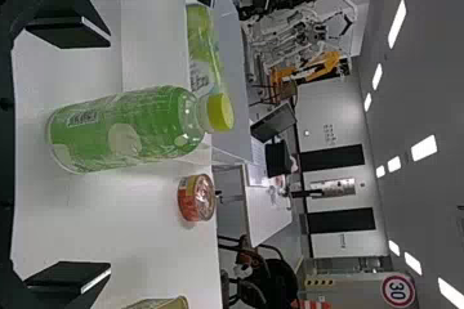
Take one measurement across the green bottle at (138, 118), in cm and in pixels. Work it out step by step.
True span ≈ 5.8 cm
Endpoints: (134, 92), (147, 163)
Apparent span = √((147 − 134)² + (163 − 92)²) = 72 px
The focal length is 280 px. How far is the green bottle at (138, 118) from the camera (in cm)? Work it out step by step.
Distance from the camera = focal length × true span ÷ apparent span = 280 × 5.8 ÷ 72 = 22.6 cm
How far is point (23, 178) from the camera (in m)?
0.212
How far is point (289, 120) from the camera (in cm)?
144.4
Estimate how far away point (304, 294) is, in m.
6.814
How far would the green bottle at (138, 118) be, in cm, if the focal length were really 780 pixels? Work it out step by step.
Distance from the camera = focal length × true span ÷ apparent span = 780 × 5.8 ÷ 72 = 62.8 cm
